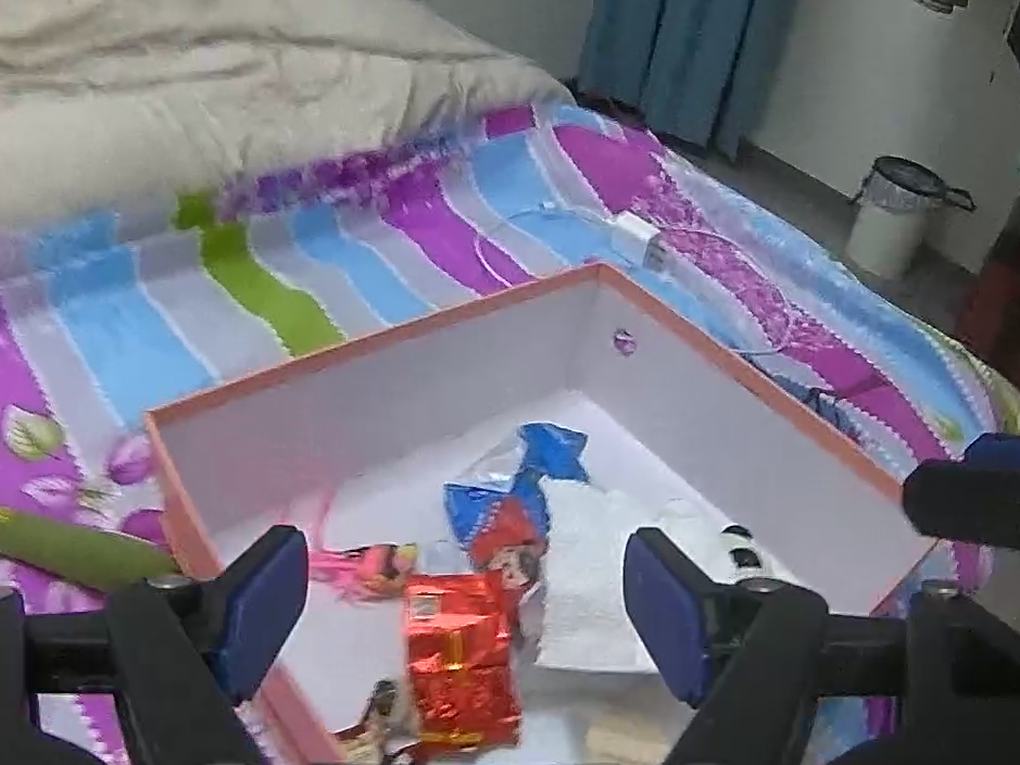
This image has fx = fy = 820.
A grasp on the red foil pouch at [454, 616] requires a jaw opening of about 5 centimeters.
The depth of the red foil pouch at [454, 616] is 43 centimeters.
